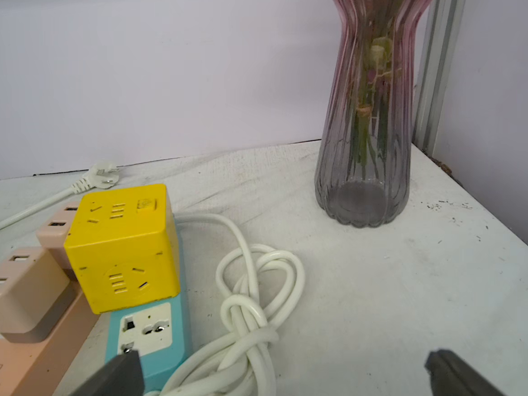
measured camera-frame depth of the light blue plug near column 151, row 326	20.7cm
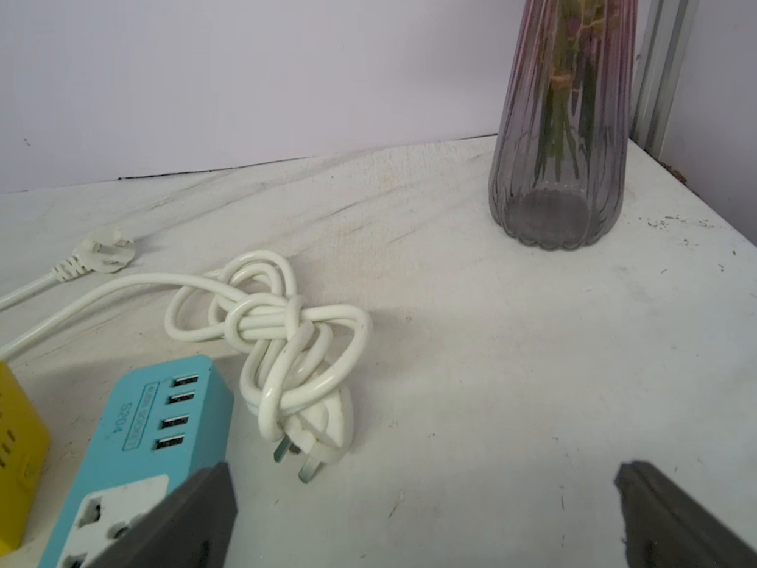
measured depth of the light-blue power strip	19.4cm
